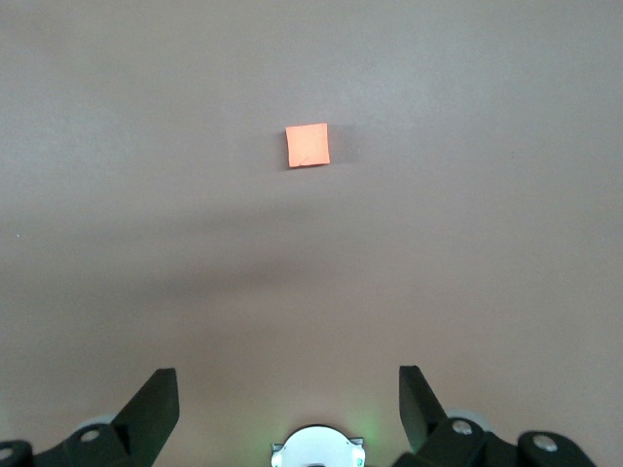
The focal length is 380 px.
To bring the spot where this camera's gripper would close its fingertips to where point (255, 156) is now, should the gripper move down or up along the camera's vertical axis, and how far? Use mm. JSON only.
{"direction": "up", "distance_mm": 192}

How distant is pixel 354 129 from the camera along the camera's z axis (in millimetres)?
617

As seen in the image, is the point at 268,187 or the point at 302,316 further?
the point at 302,316

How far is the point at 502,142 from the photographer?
0.614 meters

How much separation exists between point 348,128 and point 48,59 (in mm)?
496

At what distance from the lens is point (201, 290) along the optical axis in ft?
2.257

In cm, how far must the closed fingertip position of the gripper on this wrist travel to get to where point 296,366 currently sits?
58.8

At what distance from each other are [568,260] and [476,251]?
163 millimetres

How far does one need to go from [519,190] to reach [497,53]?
8.76 inches

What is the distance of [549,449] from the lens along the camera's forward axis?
3.62 inches

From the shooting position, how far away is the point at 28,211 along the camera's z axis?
2.168 ft

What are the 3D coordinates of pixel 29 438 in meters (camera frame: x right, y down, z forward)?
(-0.588, 0.421, 0.774)

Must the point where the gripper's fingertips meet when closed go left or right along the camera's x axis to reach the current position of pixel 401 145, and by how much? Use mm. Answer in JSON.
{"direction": "right", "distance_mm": 155}

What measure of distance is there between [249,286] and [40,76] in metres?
0.488

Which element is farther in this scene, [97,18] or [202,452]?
[202,452]

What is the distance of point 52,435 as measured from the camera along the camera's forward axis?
0.772 meters

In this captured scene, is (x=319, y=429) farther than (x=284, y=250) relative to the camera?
Yes

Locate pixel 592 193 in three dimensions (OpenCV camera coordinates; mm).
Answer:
(470, -71, 629)

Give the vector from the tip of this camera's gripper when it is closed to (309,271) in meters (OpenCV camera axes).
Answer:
(0.002, 0.006, 0.511)

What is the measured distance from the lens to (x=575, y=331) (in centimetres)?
68.9

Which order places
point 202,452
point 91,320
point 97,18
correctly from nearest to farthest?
point 97,18, point 91,320, point 202,452

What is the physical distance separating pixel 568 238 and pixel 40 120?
0.921 metres

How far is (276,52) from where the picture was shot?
591 mm

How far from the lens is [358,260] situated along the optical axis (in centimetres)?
66.8

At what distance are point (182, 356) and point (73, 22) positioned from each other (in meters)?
0.597

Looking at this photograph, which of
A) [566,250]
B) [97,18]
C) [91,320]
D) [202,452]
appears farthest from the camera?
[202,452]

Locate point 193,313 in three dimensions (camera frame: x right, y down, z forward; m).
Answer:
(-0.224, 0.146, 0.699)
